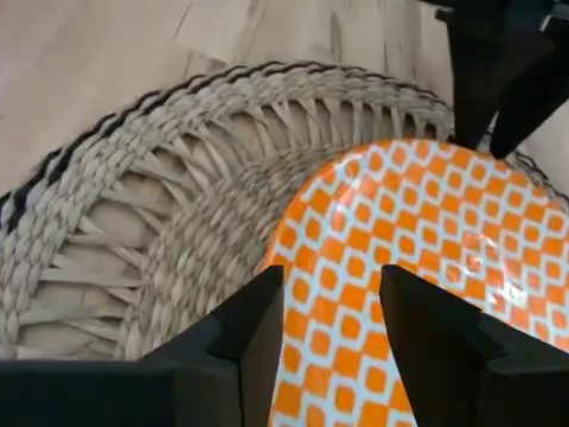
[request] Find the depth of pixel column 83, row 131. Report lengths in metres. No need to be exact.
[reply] 0.19 metres
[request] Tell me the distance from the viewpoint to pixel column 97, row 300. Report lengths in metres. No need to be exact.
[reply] 0.16 metres
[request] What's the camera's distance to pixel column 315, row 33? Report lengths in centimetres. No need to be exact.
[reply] 28 centimetres
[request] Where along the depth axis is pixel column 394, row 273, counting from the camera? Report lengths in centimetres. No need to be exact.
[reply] 10 centimetres
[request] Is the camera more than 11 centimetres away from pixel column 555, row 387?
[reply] Nope
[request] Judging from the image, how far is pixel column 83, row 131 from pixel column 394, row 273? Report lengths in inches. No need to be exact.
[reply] 6 inches
